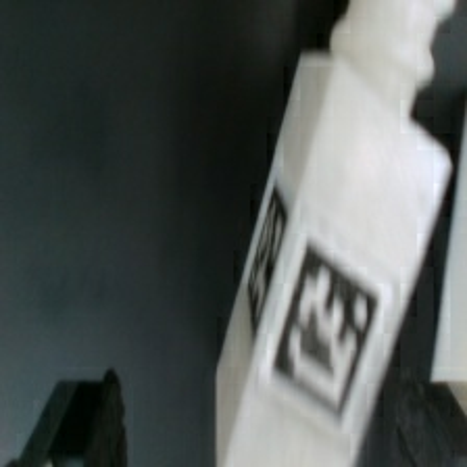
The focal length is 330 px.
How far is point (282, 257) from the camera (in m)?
0.080
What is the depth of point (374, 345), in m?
0.081
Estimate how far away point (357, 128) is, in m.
0.075
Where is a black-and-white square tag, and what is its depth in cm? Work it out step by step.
Location: (330, 313)
Edges: (289, 319), (364, 344)
Apparent size = √((364 - 289)² + (344 - 319)²) = 79 px
Actual size ≈ 1.9 cm
Distance = focal length × actual size / apparent size = 330 × 1.9 / 79 = 7.9 cm
